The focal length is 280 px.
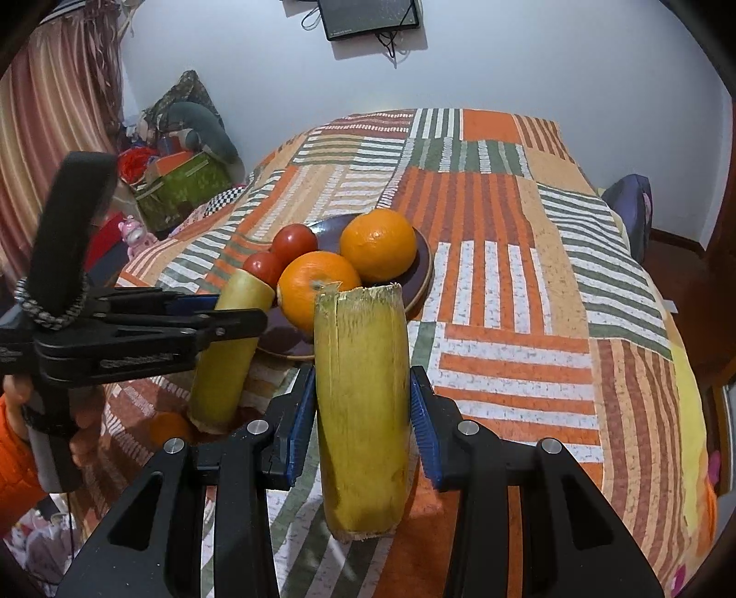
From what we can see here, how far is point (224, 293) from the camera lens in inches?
7.32

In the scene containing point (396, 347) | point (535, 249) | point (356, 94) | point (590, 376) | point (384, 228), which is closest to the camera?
point (396, 347)

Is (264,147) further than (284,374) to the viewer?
Yes

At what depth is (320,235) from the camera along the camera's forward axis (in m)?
0.32

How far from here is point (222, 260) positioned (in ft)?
1.09

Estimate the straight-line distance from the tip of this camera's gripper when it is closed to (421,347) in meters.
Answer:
0.08

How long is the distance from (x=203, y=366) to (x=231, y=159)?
1.63 meters

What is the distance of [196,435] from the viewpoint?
0.17 metres

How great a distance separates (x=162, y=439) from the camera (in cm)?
14.9

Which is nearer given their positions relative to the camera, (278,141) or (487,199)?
(487,199)

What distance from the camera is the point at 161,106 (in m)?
1.01

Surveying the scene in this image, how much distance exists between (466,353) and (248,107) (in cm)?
160.6

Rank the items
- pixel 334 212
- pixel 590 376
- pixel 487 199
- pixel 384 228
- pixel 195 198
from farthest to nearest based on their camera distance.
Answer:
pixel 195 198 > pixel 334 212 > pixel 487 199 > pixel 384 228 > pixel 590 376

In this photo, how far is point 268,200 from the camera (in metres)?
0.42

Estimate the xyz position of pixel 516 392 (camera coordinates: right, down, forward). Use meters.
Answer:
(0.100, 0.056, 0.156)

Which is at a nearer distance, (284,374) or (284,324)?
(284,374)

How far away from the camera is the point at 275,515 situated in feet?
0.40

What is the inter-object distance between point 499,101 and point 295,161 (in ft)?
3.34

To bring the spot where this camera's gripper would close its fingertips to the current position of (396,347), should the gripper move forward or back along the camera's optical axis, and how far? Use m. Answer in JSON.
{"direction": "back", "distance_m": 0.025}

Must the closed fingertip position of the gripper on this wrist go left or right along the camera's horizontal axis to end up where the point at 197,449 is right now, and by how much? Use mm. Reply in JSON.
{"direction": "left", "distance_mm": 50}

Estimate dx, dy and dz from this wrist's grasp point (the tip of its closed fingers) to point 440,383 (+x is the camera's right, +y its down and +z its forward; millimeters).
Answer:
(51, 15, 46)

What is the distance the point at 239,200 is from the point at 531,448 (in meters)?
0.63

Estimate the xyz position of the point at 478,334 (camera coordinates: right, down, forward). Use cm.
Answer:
(8.4, 2.1, 18.9)

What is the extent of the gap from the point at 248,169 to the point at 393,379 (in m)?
1.74

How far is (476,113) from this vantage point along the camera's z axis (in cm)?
48.0

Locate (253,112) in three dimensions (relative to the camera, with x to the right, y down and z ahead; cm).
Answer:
(-56.6, -102.2, 118.5)

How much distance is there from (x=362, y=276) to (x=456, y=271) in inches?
3.29
